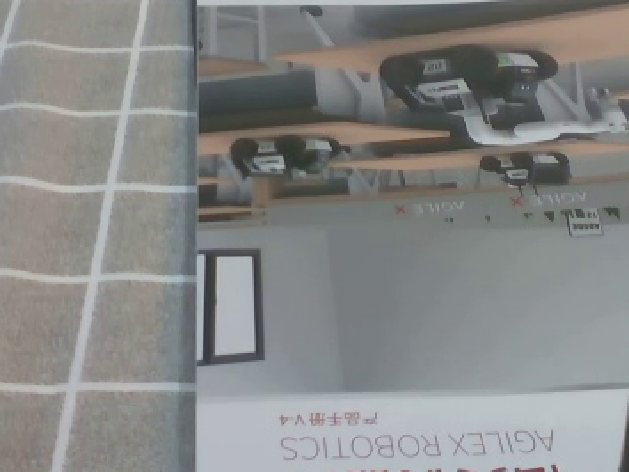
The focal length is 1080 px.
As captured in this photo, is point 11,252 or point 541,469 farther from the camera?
point 11,252

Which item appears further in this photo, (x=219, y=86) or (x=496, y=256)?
(x=219, y=86)

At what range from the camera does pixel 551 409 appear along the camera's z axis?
0.256 meters

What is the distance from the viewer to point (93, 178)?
1.095ft

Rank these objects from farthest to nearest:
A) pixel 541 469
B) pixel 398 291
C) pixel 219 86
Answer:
pixel 219 86 > pixel 398 291 > pixel 541 469

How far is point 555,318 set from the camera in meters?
0.276

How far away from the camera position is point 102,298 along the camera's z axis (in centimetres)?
29.6

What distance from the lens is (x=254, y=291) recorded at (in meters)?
0.288

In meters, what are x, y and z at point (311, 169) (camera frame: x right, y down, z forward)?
(-0.001, -0.020, 0.324)

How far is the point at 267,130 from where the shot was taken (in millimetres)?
339

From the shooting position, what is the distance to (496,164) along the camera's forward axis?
12.72 inches

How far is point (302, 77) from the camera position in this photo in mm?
360

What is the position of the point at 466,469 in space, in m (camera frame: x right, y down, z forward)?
(0.034, 0.053, 0.246)

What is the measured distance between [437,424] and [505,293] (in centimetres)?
4.6

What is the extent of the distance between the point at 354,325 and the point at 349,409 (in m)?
0.026

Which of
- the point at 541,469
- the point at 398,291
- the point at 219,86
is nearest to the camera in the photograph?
the point at 541,469

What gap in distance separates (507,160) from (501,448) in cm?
10.4

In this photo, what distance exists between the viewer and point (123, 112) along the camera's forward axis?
0.357 metres

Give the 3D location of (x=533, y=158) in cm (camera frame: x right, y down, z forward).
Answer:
(6.6, -2.3, 32.3)

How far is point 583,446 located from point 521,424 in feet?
0.047

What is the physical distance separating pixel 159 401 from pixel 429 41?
0.549ft

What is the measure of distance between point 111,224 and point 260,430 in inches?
3.67

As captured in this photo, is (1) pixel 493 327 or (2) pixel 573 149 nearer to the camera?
(1) pixel 493 327
